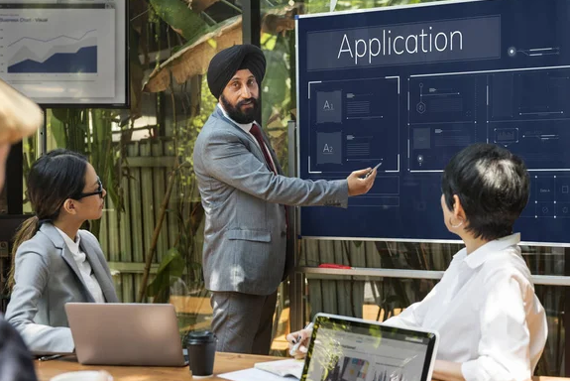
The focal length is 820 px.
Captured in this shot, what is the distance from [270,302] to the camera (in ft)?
13.0

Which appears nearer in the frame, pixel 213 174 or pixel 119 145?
pixel 213 174

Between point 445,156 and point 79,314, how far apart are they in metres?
2.15

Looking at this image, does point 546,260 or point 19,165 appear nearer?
point 546,260

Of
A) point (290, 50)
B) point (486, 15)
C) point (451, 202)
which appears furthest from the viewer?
point (290, 50)

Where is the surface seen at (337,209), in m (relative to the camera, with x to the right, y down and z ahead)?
(0.26, 0.10, 4.09)

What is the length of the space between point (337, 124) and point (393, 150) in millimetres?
315

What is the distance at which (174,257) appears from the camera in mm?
4868

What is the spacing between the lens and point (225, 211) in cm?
383

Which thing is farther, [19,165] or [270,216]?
[19,165]

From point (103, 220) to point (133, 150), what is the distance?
0.48 metres

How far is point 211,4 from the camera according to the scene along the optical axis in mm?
4744

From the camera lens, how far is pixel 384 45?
157 inches

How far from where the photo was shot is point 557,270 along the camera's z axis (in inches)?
149

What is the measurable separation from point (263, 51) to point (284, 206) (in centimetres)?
99

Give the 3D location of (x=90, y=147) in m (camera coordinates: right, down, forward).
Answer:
(-1.17, -0.26, 4.97)

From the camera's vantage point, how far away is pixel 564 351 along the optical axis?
3.86 meters

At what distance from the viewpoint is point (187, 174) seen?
4830 millimetres

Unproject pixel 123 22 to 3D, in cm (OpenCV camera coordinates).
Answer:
(-89, -93, 455)

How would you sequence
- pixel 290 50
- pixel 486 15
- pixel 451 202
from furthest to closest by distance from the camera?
pixel 290 50 → pixel 486 15 → pixel 451 202

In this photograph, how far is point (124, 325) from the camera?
215 cm

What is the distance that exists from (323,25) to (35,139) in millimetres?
1960

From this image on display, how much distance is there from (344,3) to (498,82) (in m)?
0.97
